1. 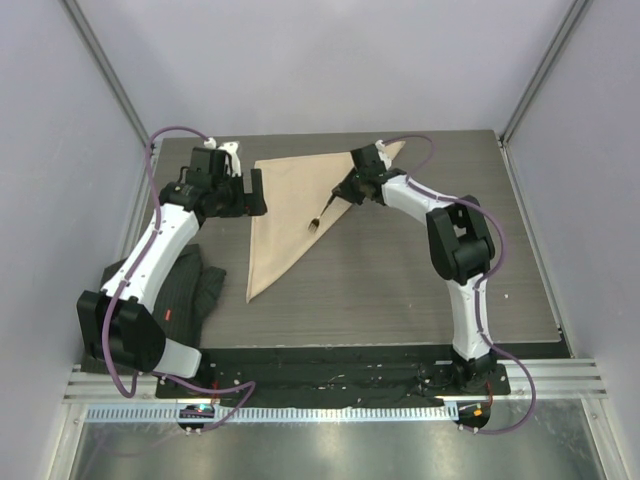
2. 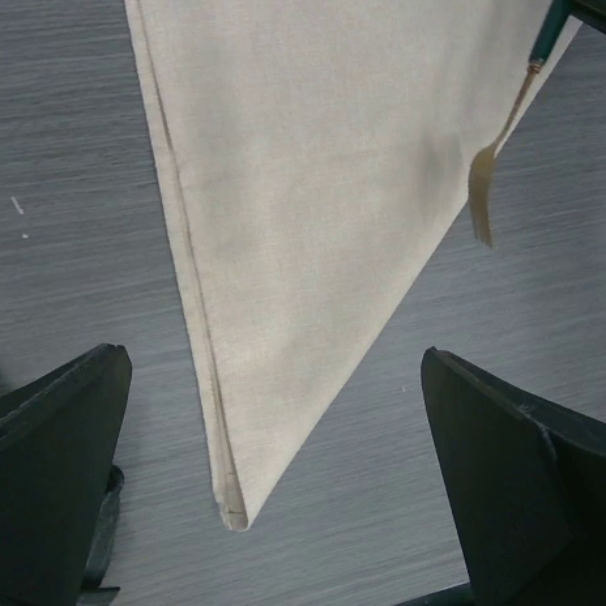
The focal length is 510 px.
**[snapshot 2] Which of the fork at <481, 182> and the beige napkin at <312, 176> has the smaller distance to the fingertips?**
beige napkin

